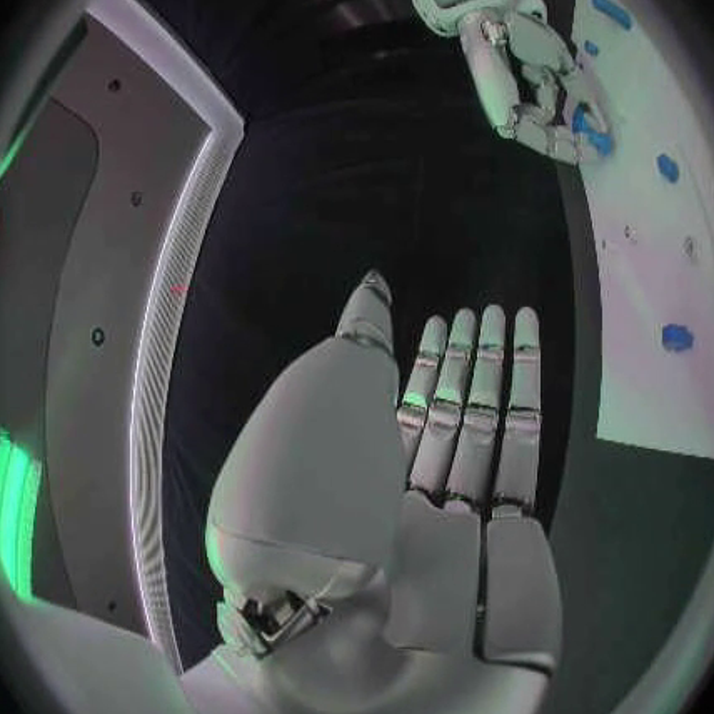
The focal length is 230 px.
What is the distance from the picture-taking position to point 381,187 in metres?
0.71

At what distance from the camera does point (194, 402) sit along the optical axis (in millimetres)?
855

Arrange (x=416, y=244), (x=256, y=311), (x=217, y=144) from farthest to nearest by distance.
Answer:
1. (x=217, y=144)
2. (x=256, y=311)
3. (x=416, y=244)

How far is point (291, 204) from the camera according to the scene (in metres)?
0.85

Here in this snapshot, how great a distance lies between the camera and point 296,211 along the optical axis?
0.83m

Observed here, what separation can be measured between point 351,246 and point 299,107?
102.8 cm

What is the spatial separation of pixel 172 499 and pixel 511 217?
1.70 m

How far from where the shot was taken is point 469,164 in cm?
60.5

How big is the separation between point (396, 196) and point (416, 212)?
0.10 metres

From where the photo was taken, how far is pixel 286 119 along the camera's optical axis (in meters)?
1.05

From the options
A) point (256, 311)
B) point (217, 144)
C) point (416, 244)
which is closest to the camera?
point (416, 244)

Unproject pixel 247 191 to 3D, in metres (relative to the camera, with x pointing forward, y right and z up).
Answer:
(0.998, -0.577, 0.699)

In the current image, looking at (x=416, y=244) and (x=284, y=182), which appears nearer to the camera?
(x=416, y=244)

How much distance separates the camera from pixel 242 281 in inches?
33.91

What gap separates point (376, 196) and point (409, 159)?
0.18 meters

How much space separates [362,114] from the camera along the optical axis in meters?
0.83

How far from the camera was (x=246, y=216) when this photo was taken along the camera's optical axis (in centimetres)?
95.2

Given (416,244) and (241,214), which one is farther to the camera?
(241,214)

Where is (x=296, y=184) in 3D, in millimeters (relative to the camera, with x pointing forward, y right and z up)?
(868, -268, 604)

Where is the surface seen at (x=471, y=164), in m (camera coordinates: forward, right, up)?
(0.602, 0.382, 0.520)

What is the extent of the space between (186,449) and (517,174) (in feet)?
5.18

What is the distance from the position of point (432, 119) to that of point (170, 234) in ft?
4.51

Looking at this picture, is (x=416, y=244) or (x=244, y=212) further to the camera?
(x=244, y=212)
